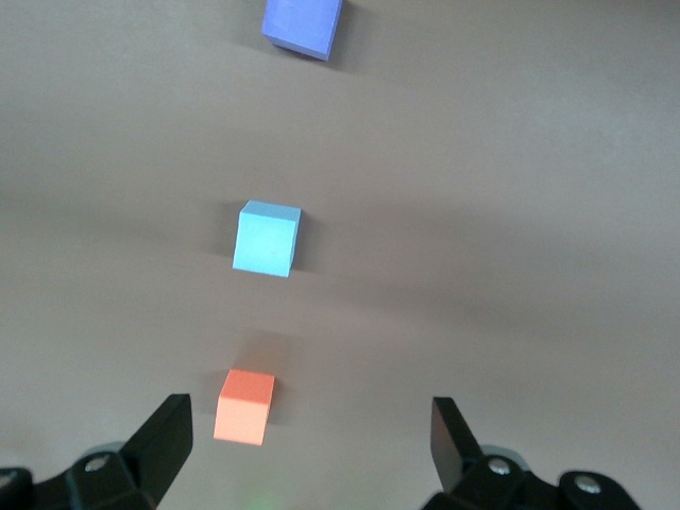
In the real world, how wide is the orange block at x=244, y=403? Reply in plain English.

About 6.1cm, judging by the image.

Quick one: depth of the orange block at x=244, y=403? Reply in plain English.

It's 49.6cm away.

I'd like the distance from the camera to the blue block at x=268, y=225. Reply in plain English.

Approximately 42.0cm.

